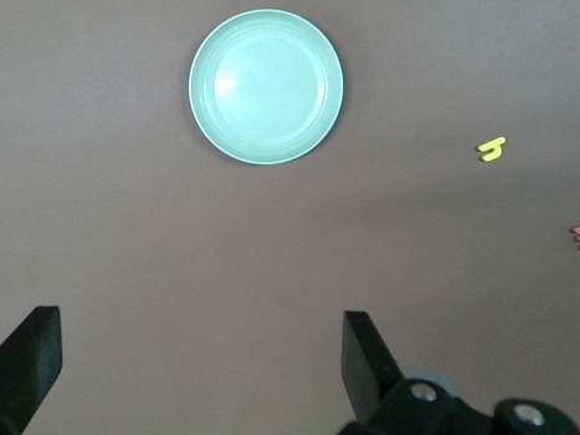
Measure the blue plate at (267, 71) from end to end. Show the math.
Real size ≈ 20.0 cm
Endpoints: (265, 9), (265, 163)
Size in the image = 163 - 9 = 154 px
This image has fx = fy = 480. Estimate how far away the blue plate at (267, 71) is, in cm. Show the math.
Distance from the camera = focal length * real size / size in the image = 480 * 20.0 / 154 = 62.3 cm
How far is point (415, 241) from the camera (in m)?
0.66
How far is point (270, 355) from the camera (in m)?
0.69
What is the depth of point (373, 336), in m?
0.13
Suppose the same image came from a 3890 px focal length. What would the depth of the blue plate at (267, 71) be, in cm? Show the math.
Distance from the camera = focal length * real size / size in the image = 3890 * 20.0 / 154 = 505.2 cm
